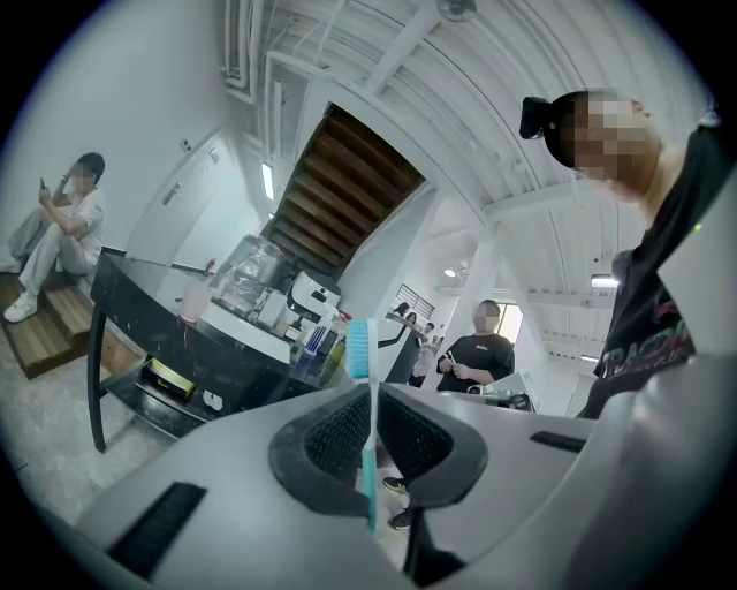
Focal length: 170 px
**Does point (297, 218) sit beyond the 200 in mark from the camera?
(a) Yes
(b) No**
b

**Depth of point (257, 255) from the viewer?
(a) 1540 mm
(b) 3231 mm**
a

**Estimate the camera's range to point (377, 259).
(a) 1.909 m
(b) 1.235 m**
a

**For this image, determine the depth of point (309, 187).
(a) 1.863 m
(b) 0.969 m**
a

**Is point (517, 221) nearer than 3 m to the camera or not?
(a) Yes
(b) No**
a

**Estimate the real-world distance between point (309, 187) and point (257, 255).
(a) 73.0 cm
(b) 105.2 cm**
b

